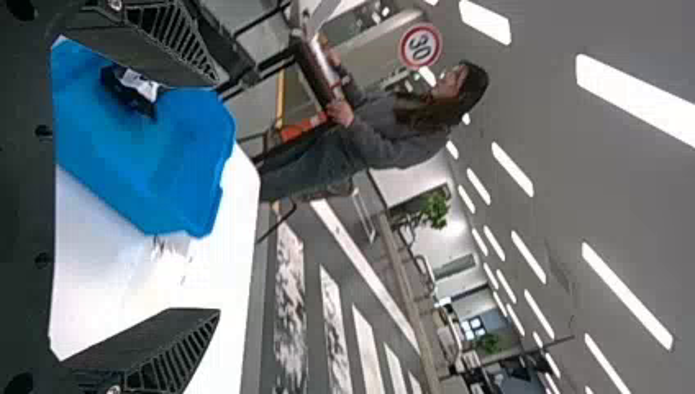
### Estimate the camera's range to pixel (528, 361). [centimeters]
624.5 centimeters, roughly.

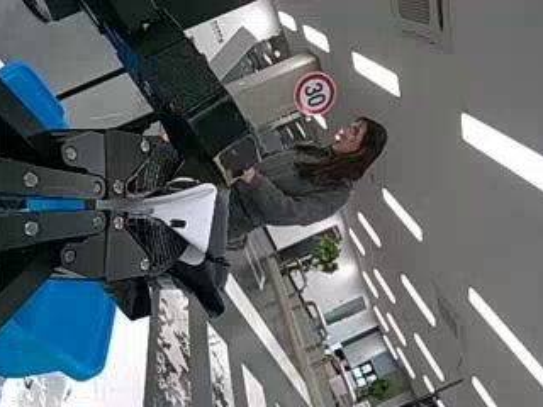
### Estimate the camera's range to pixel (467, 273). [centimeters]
393.5 centimeters, roughly.

